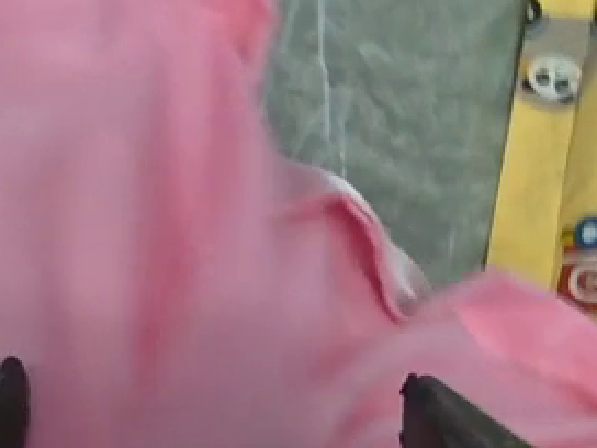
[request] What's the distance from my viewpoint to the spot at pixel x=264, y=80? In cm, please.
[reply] 41.4 centimeters
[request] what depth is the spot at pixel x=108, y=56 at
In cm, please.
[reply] 21.2 centimeters
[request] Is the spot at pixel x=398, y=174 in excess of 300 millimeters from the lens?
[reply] yes
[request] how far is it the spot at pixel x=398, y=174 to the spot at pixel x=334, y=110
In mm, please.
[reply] 47 millimeters
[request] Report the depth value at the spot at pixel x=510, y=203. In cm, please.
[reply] 47.0 centimeters
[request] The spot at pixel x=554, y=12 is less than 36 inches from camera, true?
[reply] yes
